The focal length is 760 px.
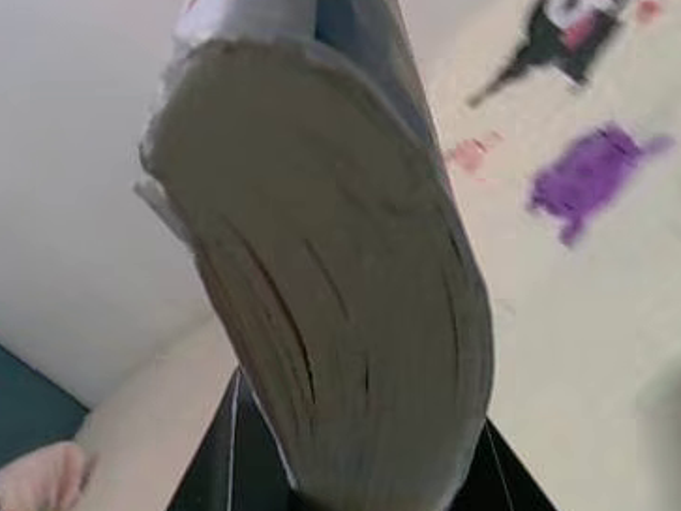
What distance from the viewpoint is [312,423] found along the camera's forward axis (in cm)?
6.7

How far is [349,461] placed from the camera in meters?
0.068

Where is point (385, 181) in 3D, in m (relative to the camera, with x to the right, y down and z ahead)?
(0.004, -0.006, 0.066)

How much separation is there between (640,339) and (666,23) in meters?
0.342

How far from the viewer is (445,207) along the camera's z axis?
6.7cm

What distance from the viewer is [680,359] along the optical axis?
0.378m

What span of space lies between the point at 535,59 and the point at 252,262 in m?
0.796

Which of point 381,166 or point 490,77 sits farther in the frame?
point 490,77

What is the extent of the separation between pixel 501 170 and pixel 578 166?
0.117 metres

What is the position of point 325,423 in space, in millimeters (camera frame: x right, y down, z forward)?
(-1, 15, 67)

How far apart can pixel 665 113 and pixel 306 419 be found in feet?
1.764

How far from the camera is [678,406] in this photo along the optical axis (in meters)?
0.358

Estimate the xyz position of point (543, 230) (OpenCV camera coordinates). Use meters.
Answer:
(0.144, -0.018, 0.560)

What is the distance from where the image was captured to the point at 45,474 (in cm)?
134.8

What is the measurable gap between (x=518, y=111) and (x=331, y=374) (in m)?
0.728

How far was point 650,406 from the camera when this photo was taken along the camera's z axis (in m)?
0.371

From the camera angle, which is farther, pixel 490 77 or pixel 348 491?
pixel 490 77

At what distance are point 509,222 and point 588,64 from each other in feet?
0.635

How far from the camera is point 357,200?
0.066 meters

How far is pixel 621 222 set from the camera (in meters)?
0.493
